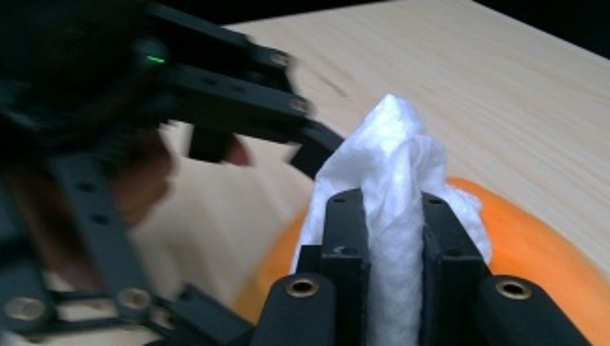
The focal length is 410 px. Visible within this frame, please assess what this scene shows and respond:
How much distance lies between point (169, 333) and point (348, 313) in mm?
65

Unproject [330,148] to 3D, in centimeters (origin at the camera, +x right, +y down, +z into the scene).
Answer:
(1.0, -0.9, 15.2)

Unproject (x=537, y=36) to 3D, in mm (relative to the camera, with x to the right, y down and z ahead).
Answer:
(303, -178, 510)

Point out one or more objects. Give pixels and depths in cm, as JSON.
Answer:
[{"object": "bunched white tissue", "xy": [399, 182], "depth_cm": 8.4}]

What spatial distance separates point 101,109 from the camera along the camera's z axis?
126 millimetres

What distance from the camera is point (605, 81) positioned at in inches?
16.36

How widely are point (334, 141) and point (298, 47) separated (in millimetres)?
324

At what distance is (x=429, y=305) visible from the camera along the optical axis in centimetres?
7.3

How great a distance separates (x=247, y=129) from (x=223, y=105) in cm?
1.4

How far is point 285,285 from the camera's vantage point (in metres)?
0.067

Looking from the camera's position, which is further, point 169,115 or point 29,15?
point 169,115

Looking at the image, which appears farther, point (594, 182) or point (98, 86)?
point (594, 182)

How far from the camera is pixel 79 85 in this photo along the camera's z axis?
0.125 meters

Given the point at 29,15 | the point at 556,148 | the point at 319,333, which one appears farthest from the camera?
the point at 556,148

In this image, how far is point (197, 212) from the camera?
0.259 m

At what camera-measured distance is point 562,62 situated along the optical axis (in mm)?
448

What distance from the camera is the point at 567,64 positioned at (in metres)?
0.445

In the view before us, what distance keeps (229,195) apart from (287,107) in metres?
0.134
